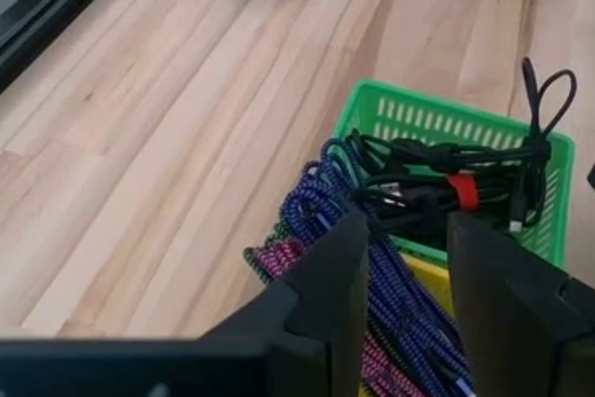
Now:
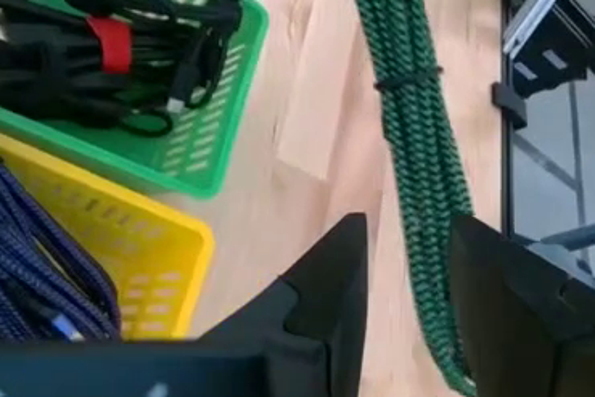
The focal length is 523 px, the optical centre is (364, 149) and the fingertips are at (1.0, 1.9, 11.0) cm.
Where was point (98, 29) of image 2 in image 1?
[453, 182]
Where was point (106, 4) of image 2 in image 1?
[456, 164]
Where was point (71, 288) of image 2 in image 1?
[463, 358]
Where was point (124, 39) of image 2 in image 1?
[471, 185]
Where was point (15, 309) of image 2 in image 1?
[432, 371]
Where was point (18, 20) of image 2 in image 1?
[407, 187]
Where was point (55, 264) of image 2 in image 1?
[452, 345]
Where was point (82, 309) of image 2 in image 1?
[472, 375]
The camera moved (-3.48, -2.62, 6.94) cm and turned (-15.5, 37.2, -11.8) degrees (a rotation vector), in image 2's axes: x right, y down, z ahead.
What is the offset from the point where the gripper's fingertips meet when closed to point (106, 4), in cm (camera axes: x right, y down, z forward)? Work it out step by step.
Same point in image 1: (456, 164)
Lens distortion: small, but the point shifts too little to triangulate reliably
Estimated depth: about 22.7 cm
Right of the camera = (x - centre x) * depth / focal length = (106 - 364) * 22.7 / 523 = -11.2 cm
Down from the camera = (y - centre y) * depth / focal length = (4 - 149) * 22.7 / 523 = -6.3 cm
From the fingertips = (right, down, depth) - fingertips = (-11.2, -6.3, 22.7) - (1.0, 1.9, 11.0) = (-12.2, -8.2, 11.7) cm
Between the fingers? no
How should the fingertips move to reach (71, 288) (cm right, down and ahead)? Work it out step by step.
Same point in image 1: (463, 358)
Lens distortion: small
Without the rotation = (463, 358) rotated by (15.5, -37.2, 11.8) degrees = (75, 196)
Parallax in y = 196 - 288 = -92 px
Pixels from centre = 196 - 149 = 47 px
Depth = (focal length * move down - pixels from centre * move ahead) / parallax = (523 * (-2.62) - 47 * 6.94) / (-92) = (-1370.26 - 326.18) / (-92) = -1696.44 / (-92) = 18.4 cm
Right of the camera: about -10.4 cm
Down from the camera: about 5.0 cm
From the fingertips = (right, down, depth) - fingertips = (-10.4, 5.0, 18.4) - (1.0, 1.9, 11.0) = (-11.4, 3.1, 7.4) cm
Between the fingers? no
